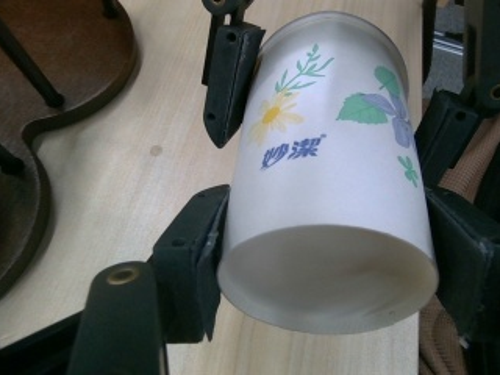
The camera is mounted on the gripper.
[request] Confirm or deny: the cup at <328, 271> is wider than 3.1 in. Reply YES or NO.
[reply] NO
